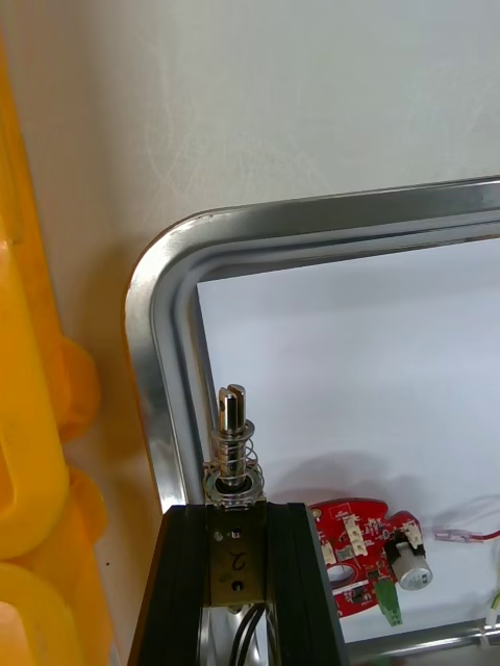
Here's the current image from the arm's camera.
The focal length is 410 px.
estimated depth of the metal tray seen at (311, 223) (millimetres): 140
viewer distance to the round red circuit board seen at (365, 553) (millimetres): 186
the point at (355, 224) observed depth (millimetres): 141
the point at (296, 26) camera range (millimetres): 153
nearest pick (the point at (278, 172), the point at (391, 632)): point at (278, 172)
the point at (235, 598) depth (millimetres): 93
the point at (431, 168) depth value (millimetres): 169
